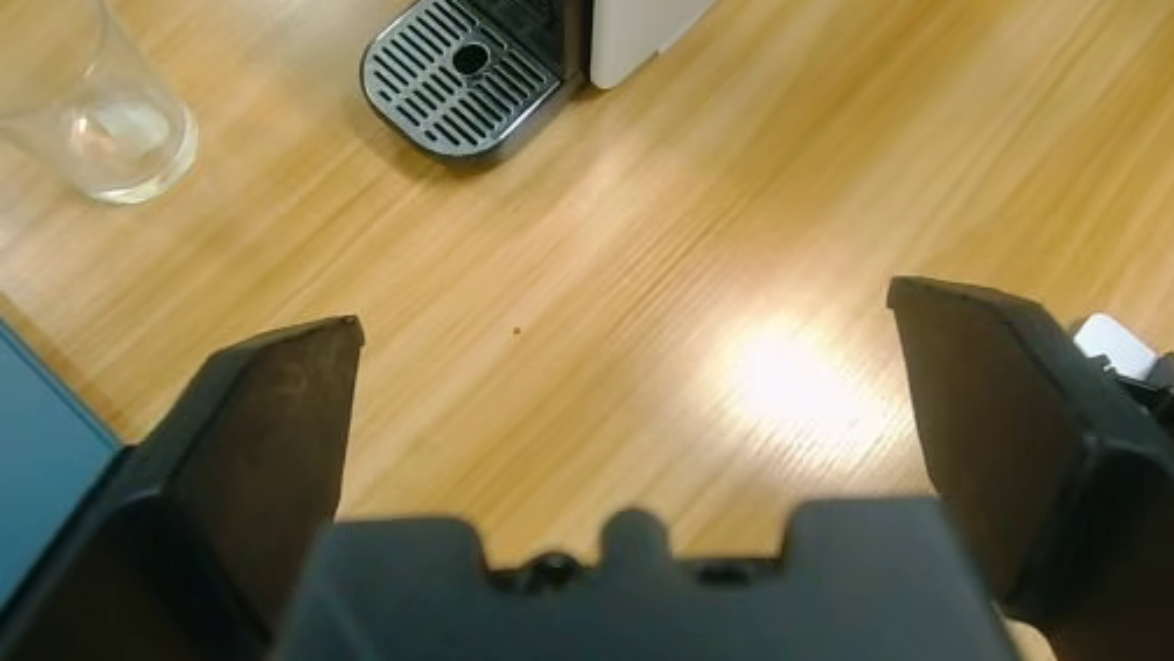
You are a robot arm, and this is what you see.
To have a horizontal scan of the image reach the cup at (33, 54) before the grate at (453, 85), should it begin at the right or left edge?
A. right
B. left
B
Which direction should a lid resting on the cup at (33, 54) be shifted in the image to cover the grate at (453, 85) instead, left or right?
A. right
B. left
A
